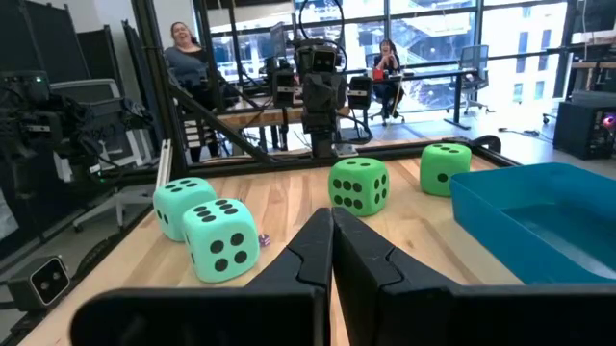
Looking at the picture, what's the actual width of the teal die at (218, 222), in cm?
Something like 8.2 centimeters.

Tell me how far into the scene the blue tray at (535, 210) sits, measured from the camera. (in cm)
The blue tray at (535, 210) sits about 47.5 centimeters away.

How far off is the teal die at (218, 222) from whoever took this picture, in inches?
Around 14.6 inches.

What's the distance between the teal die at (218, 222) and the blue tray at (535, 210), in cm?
Around 46.7 centimeters, point to point.

